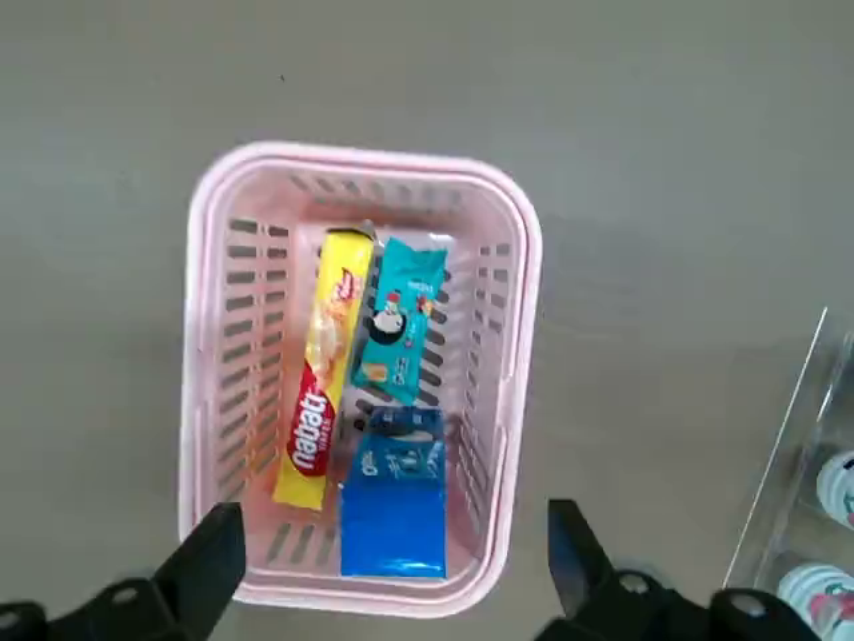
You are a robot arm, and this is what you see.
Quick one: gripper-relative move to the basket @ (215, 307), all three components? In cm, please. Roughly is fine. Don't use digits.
left: twelve centimetres, then up: five centimetres, then forward: sixteen centimetres
